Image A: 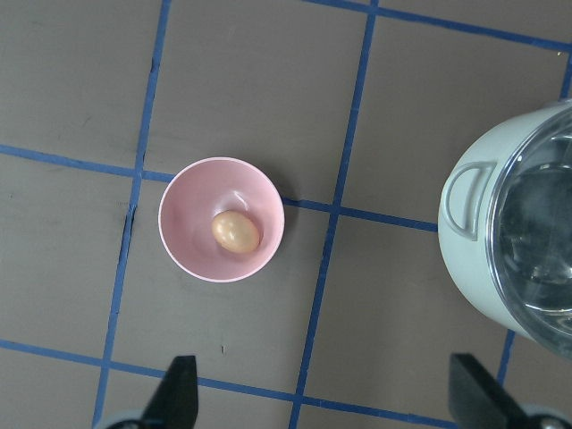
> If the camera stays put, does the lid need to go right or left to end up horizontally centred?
left
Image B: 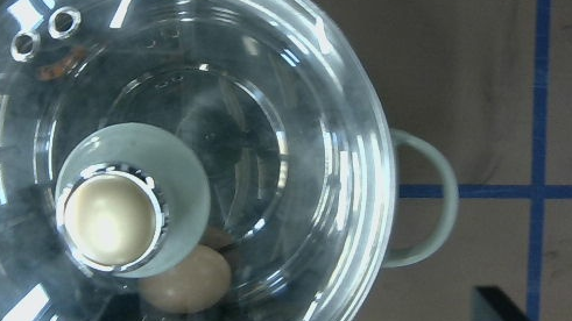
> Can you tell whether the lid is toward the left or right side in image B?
left
